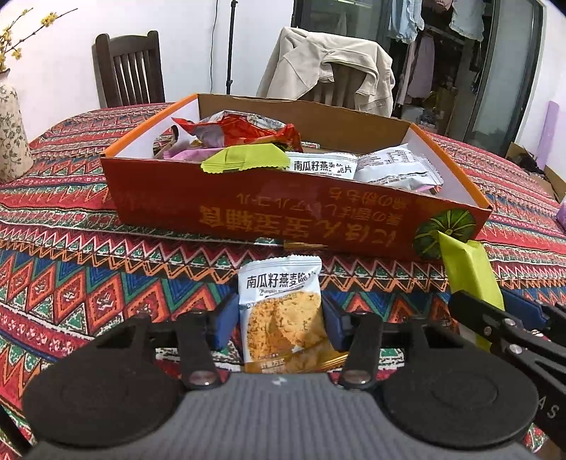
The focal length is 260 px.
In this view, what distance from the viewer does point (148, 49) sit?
2.497 feet

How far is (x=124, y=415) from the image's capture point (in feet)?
0.127

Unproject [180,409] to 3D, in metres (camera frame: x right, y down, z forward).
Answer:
(-0.022, 0.038, 0.045)

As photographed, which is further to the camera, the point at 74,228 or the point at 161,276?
the point at 74,228

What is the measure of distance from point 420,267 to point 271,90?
1022mm

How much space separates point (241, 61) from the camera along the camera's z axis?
4.756 ft

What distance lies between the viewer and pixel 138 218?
0.689 ft

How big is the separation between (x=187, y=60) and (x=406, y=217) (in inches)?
57.49

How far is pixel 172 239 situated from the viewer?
210 mm

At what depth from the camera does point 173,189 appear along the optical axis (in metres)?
0.184

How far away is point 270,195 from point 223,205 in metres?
0.036

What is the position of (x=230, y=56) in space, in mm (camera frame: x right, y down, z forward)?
(-328, -1158, 1404)

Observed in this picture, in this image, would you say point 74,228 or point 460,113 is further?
point 460,113

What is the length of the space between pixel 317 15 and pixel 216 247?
202.8 centimetres

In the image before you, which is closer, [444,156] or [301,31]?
[444,156]

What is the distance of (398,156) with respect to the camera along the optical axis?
22.4cm

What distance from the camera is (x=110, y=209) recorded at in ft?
0.761
